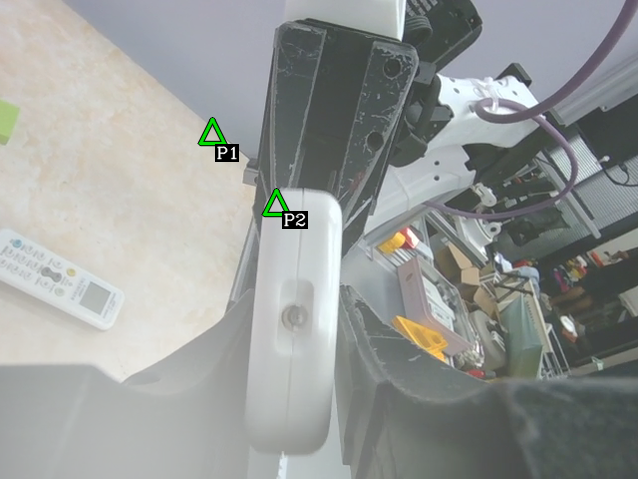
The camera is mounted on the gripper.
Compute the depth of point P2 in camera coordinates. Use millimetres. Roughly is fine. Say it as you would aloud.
Ninety-six millimetres.
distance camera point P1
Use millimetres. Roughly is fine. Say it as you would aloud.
Seven hundred sixty-six millimetres.
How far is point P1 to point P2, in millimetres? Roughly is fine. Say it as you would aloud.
Seven hundred nineteen millimetres.
